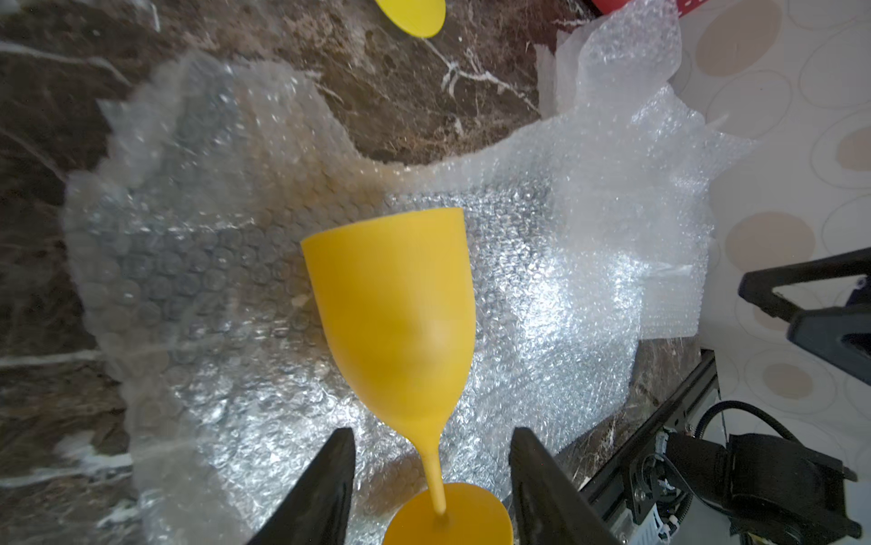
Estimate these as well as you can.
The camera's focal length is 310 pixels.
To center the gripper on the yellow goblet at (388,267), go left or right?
Left
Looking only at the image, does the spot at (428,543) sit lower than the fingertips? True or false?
True
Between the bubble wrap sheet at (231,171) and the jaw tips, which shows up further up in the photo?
The bubble wrap sheet at (231,171)
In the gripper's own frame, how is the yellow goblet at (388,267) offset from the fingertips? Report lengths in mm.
17mm to the left, 35mm up and 46mm forward
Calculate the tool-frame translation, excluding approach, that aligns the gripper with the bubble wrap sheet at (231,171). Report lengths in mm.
105mm to the left and 60mm up
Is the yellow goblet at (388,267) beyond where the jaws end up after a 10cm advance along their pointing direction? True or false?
False
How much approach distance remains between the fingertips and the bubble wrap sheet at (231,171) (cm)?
10.3cm
